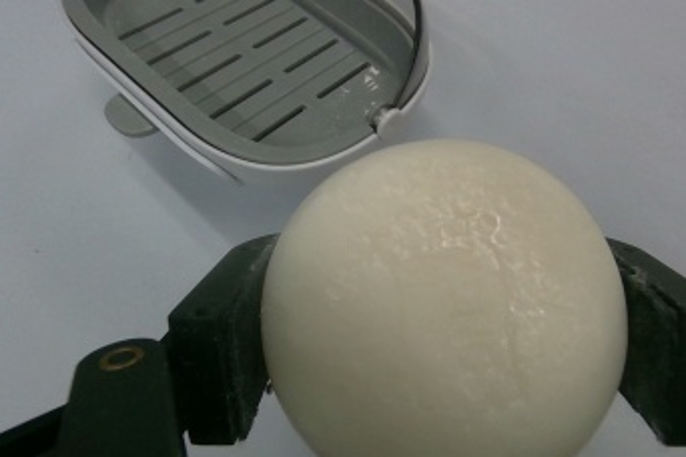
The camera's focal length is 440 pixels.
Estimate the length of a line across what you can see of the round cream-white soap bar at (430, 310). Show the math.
Real span ≈ 6.3 cm
Endpoints: (263, 310), (624, 310)
Span in the image = 624 - 263 = 361 px
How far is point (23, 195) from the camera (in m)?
0.184
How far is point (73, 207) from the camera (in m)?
0.181
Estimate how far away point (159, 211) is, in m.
0.177
